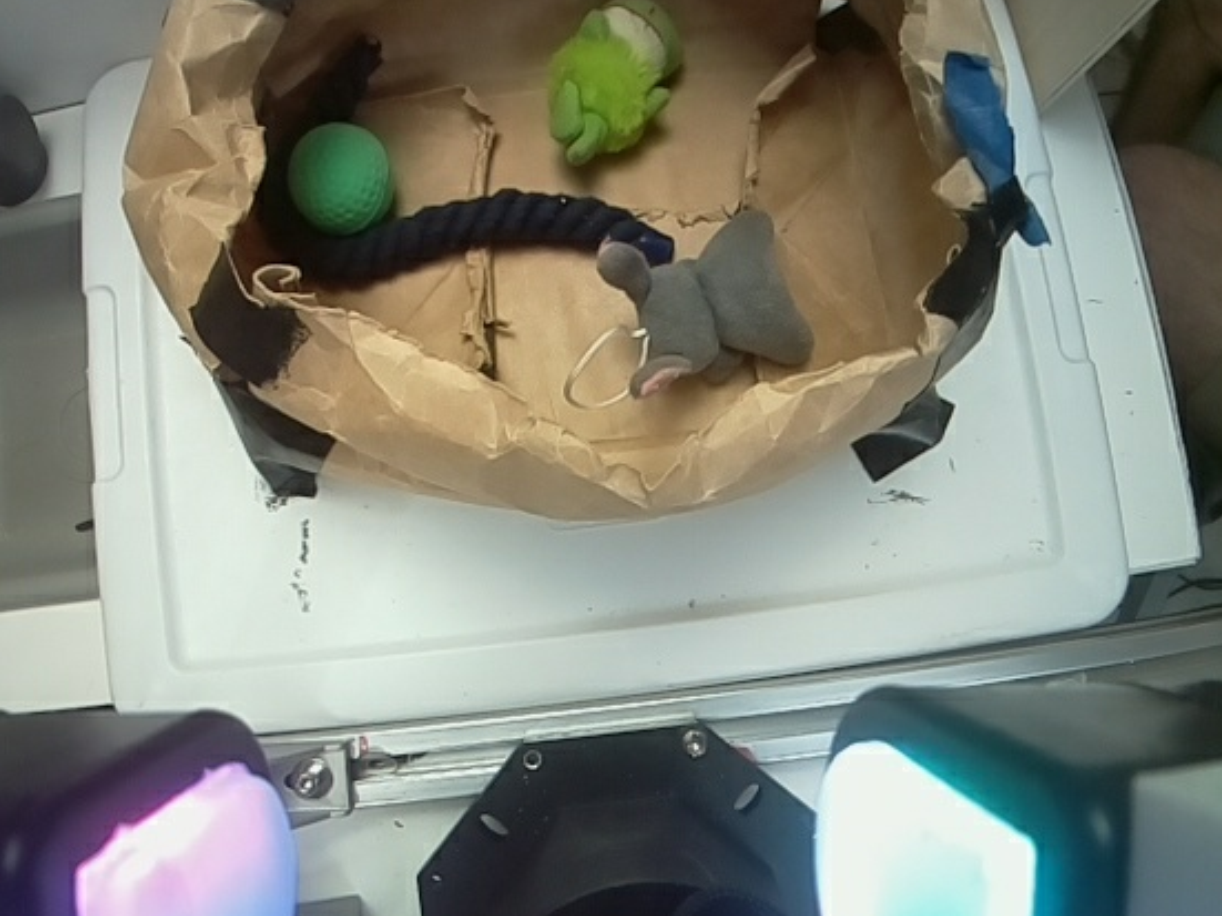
Tell me the width of the green animal at (x=606, y=72) in the real world.
Something like 44mm.
What is the distance between the camera and the green animal at (x=606, y=72)?
It's roughly 274mm from the lens.
